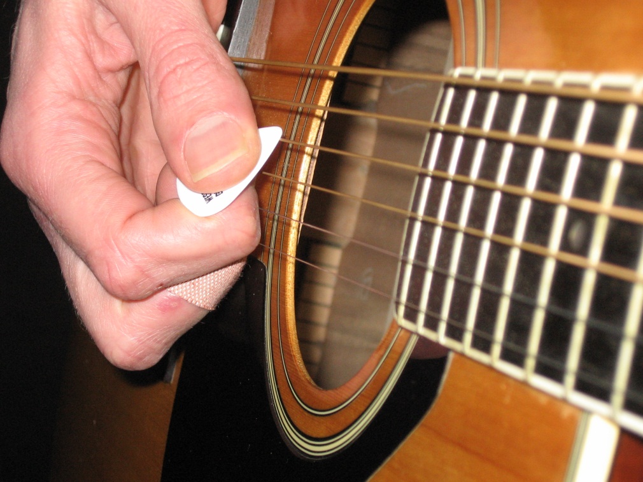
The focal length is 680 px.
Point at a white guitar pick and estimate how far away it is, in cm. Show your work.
Position in the image: (233, 192)
Endpoints: (191, 211), (281, 133)
Apparent size = √((281 − 191)² + (211 − 133)²) = 119 px
True size ≈ 2.9 cm
Distance from the camera = focal length × true size / apparent size = 680 × 2.9 / 119 = 16.6 cm
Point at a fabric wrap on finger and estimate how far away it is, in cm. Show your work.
Position in the image: (209, 286)
Endpoints: (183, 298), (245, 264)
Apparent size = √((245 − 183)² + (298 − 264)²) = 71 px
True size ≈ 2.0 cm
Distance from the camera = focal length × true size / apparent size = 680 × 2.0 / 71 = 19.2 cm
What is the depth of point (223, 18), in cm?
21.6
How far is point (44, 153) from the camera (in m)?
0.181
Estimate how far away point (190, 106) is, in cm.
15.1
